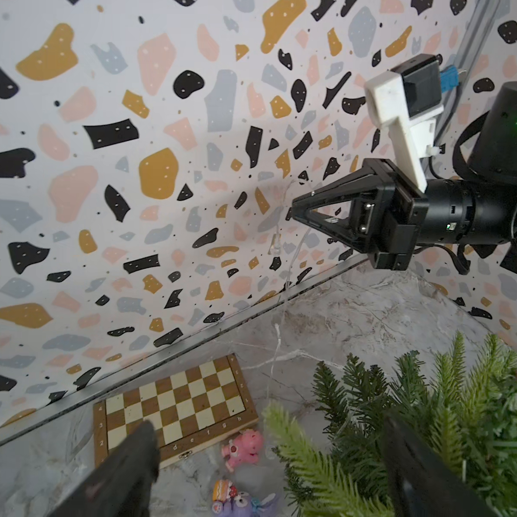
From the fingertips, the distance to the pink toy near (241, 451) comes to 16 in.
To line the gripper up with the chessboard near (197, 406), it needs to move 5 in to the left.
Along the tool axis, the chessboard near (197, 406) sits beyond the tool tip by 10 in.
